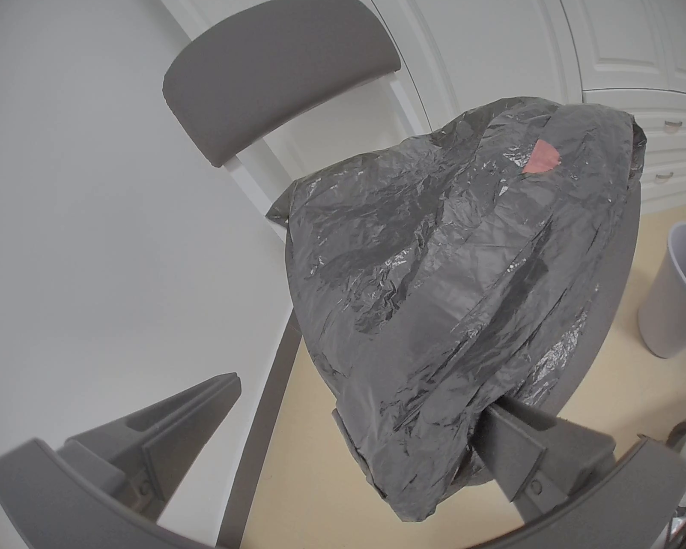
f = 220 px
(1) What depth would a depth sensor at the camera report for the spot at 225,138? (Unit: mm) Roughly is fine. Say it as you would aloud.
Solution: Two hundred fifty-five millimetres
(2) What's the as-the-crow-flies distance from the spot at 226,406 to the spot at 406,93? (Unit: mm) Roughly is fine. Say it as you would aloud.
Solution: Five hundred seventy-three millimetres
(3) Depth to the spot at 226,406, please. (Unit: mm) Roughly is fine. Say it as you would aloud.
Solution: Seventy-eight millimetres
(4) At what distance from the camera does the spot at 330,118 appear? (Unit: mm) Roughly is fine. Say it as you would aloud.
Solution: Four hundred fifty-nine millimetres
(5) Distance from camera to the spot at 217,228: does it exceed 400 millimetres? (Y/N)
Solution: Y
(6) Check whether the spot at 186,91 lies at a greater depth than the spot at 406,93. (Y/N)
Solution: N
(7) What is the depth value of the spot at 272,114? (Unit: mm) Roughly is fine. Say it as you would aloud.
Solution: Two hundred sixty-five millimetres
